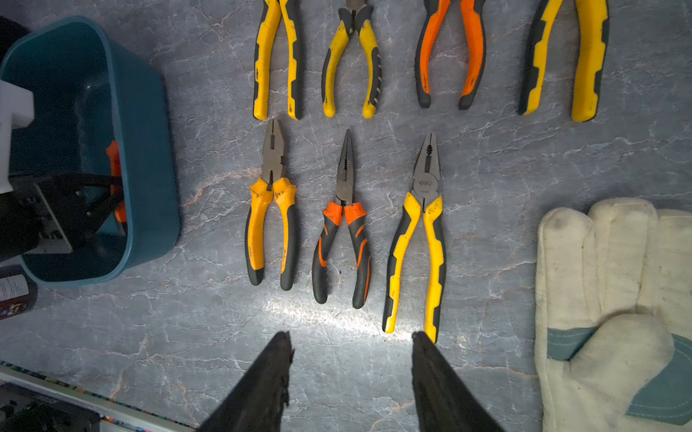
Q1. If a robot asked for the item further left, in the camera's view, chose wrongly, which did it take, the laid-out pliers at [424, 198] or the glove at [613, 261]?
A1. The glove

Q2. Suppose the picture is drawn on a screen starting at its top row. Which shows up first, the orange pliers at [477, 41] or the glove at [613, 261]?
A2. The orange pliers

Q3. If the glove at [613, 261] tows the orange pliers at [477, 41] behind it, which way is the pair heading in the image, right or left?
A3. Right

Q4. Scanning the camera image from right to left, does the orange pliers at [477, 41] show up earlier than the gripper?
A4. Yes

